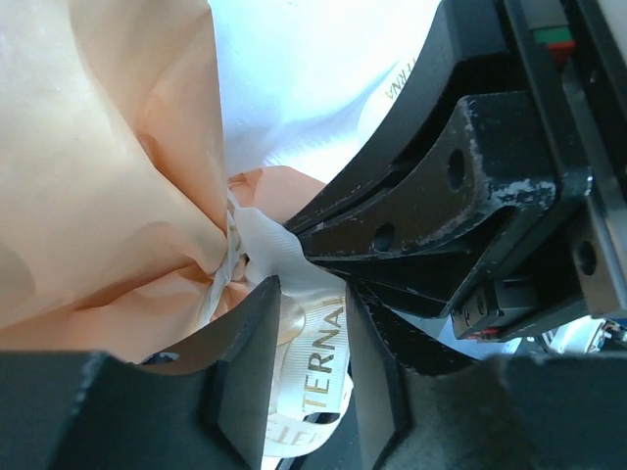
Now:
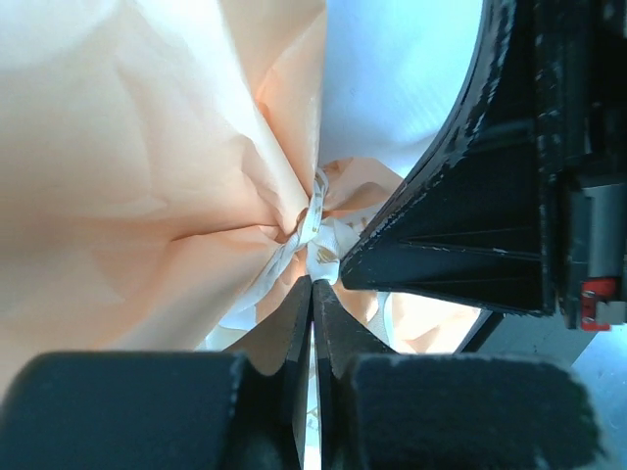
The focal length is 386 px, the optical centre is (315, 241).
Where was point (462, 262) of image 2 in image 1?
moved
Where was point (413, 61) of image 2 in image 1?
[300, 89]
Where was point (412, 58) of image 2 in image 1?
[299, 86]
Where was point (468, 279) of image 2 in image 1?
moved
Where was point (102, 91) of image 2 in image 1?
out of view
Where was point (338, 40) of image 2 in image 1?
[221, 79]
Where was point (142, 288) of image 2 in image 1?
hidden
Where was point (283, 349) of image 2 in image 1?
on the gripper
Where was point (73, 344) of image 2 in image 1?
out of view
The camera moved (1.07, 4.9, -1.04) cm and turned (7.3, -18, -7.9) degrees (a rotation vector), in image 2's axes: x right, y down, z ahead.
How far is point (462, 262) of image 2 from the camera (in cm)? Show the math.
Match in image 1: it moved, so can't triangulate
Depth: about 14.1 cm
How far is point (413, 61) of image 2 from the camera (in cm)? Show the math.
Match in image 1: (300, 89)
Lens distortion: small
Corrected for the turn = (300, 89) rotated by (-7.3, 18, 7.9) degrees = (440, 146)
Shift in y = 146 - 61 = 85 px
Pixels from centre = 146 - 241 = -95 px
Depth = (focal length * move down - pixels from centre * move ahead) / shift = (386 * 4.9 - (-95) * (-1.04)) / 85 = (1891.4 - 98.8) / 85 = 1792.6 / 85 = 21.1 cm
